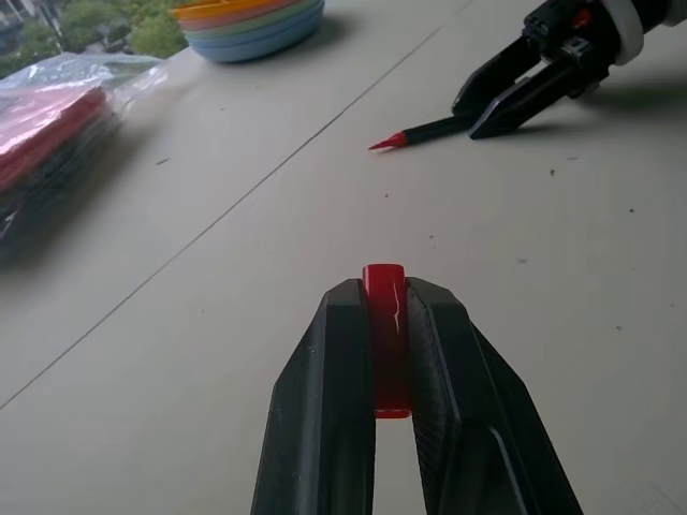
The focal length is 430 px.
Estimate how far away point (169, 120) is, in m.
0.437
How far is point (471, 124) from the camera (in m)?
0.299
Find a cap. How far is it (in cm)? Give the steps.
Pixel: (384, 312)
Opposite edges: (383, 263), (389, 418)
Apparent span = √((389 - 383)² + (418 - 263)²) = 155 px
Physical span ≈ 3.3 cm
Depth = focal length · physical span / apparent span = 430 · 3.3 / 155 = 9.2 cm
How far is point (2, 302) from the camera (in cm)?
27.0
